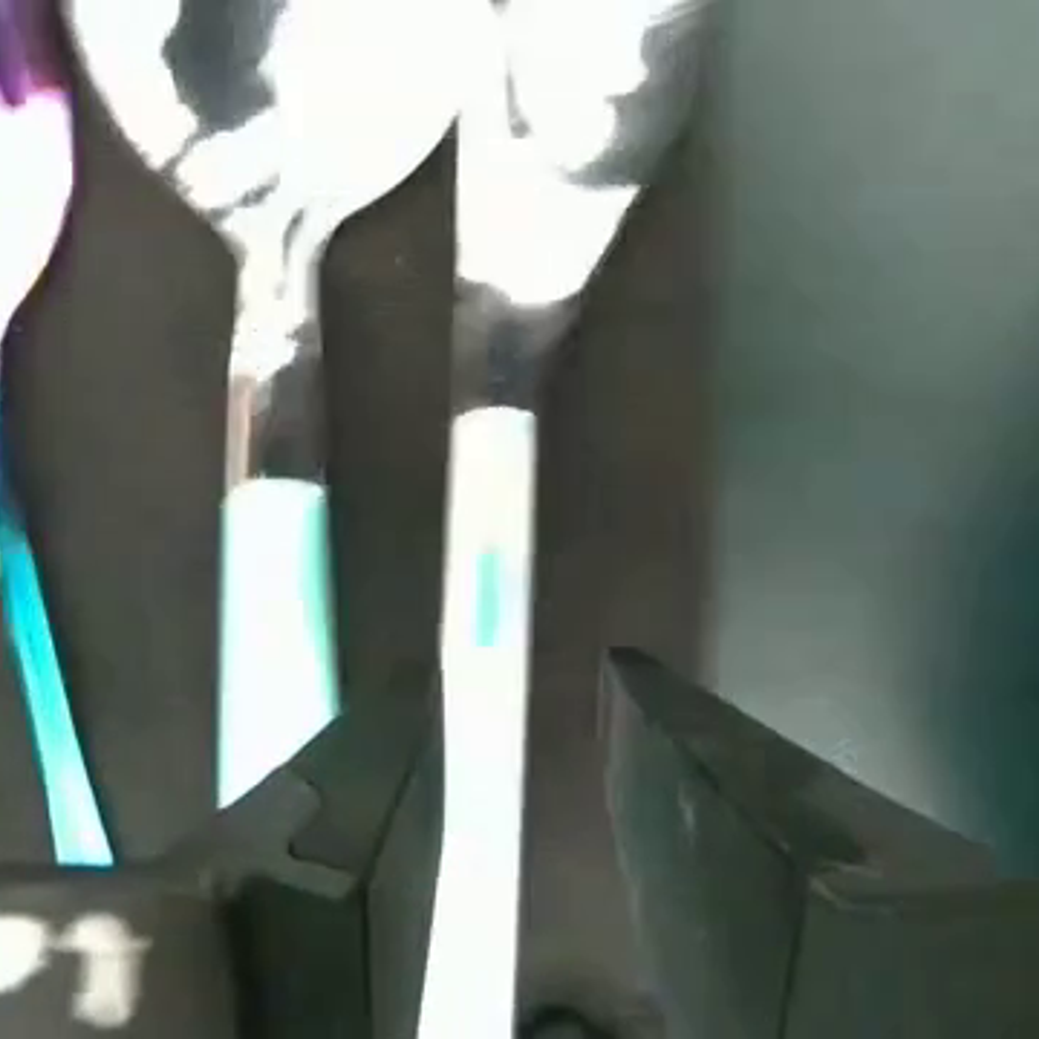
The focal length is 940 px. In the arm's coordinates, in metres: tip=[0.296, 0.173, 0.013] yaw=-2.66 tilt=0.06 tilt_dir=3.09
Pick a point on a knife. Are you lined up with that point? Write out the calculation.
Knife: pixel (486, 549)
Where the gripper would land: (524, 648)
Offset right in the picture ≈ -0.005 m
Offset up in the picture ≈ 0.014 m
Picture right, in the arm's axes = (cos(yaw), sin(yaw)) = (cos(-2.66), sin(-2.66)) = (-0.886, -0.463)
Picture up, in the arm's axes = (-sin(yaw), cos(yaw)) = (0.463, -0.886)
Move = offset right × picture right + offset up × picture up = -0.005 × (-0.886, -0.463) + 0.014 × (0.463, -0.886) = (0.011, -0.010) m
New position = tip + move = (0.296, 0.173) + (0.011, -0.010) = (0.307, 0.163) m
Length of the move = √(0.011² + (-0.010)²) = 0.015 m
Lined up (within 0.02 m)? 0.015 < 0.02, so yes
